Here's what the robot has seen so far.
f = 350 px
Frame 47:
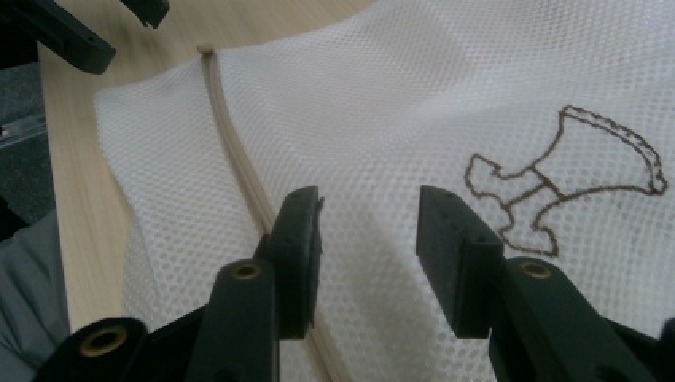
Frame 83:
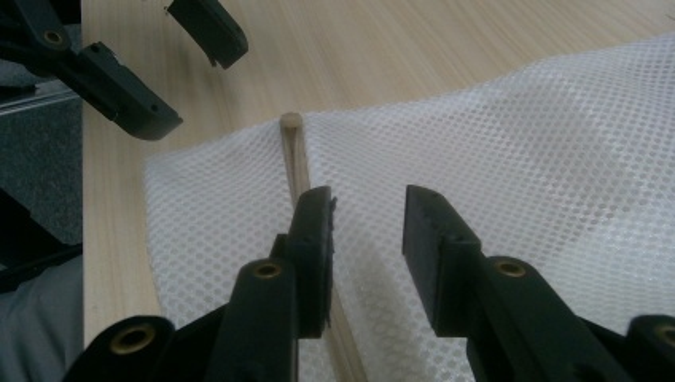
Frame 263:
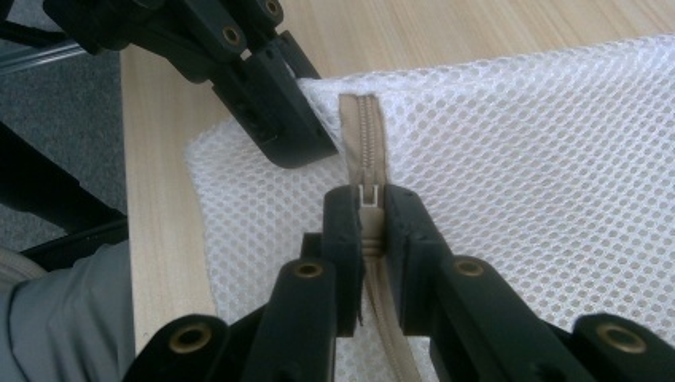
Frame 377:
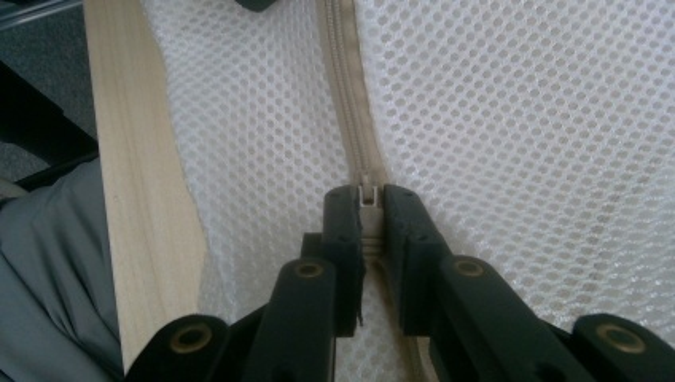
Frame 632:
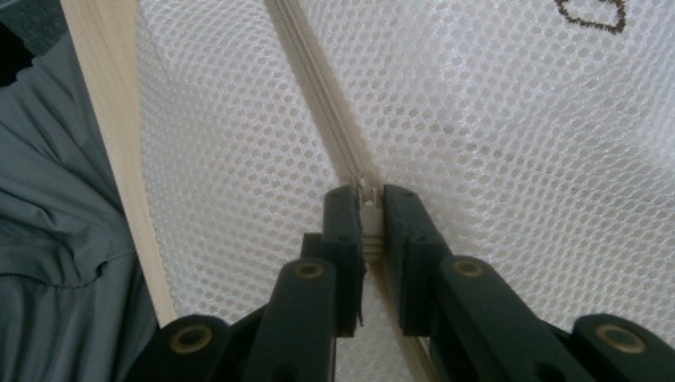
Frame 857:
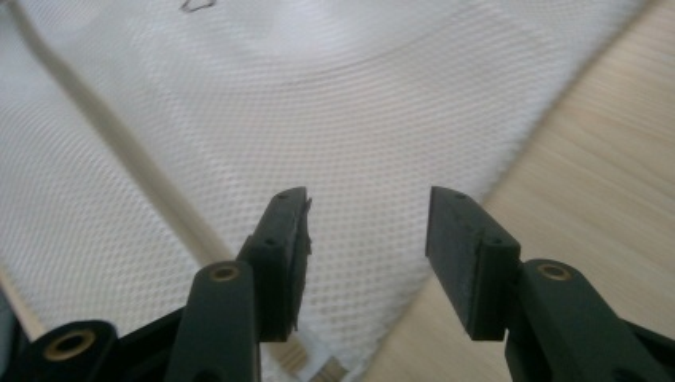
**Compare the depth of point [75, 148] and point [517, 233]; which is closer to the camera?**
point [517, 233]

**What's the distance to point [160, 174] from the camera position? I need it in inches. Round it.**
8

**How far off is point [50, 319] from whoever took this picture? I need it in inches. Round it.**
7

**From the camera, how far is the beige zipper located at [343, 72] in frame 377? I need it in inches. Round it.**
4

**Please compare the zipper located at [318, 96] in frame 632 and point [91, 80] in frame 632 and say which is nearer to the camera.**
zipper located at [318, 96] in frame 632

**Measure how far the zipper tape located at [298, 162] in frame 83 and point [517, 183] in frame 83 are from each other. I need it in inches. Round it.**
4

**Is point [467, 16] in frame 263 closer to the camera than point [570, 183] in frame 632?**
No.

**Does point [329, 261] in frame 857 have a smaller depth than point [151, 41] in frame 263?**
No.

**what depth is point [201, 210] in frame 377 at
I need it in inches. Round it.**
5

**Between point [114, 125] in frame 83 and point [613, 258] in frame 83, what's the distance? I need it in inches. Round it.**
10

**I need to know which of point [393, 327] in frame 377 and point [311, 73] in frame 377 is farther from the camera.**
point [311, 73] in frame 377

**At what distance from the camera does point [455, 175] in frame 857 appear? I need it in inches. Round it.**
7

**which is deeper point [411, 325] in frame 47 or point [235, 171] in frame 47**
point [235, 171] in frame 47

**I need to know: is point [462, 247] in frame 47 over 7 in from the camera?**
No.

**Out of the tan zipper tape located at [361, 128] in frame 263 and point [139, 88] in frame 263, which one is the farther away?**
point [139, 88] in frame 263

